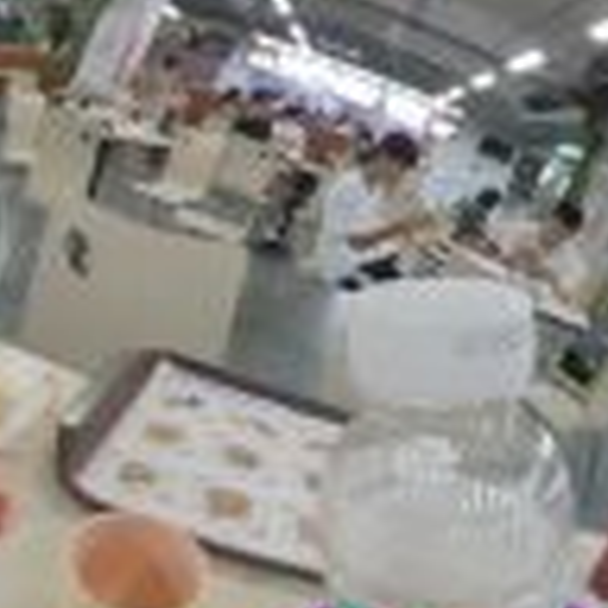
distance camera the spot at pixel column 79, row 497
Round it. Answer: about 0.4 m
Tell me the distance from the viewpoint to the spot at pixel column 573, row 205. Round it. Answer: about 2.7 m
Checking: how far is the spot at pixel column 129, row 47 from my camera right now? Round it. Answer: about 6.3 m
